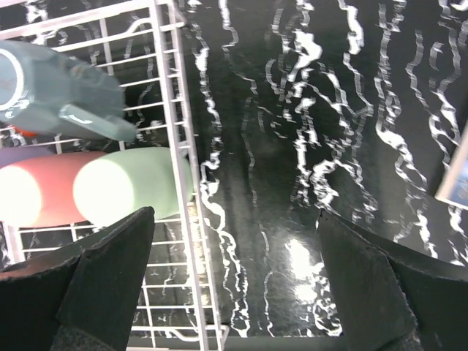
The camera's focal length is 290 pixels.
**Would the gripper have to move left or right to meet the green cup at (122,182)?**
left

**In the direction the gripper is pointing, how far off is the green cup at (122,182), in cm? Digits only.**
5.7

**How far to go forward till I'm level with the pink cup at (36,184), in cm? Digits only.**
6.5

**How far must the jaws travel forward to reach the level of the rack at (156,23), in cm? Digits only.**
17.8

**Where does the pink cup at (36,184) sit laterally compared with the fingertips, in cm? Digits only. Use signs: + is right.**
-16.2

**How far forward of the tool tip is the dark grey mug at (53,93), along the tool axis, in cm? Digits only.**
12.2

**What's the lateral misalignment of the dark grey mug at (53,93) relative to the jaws, in cm? Digits only. Positive means right.**
-14.9

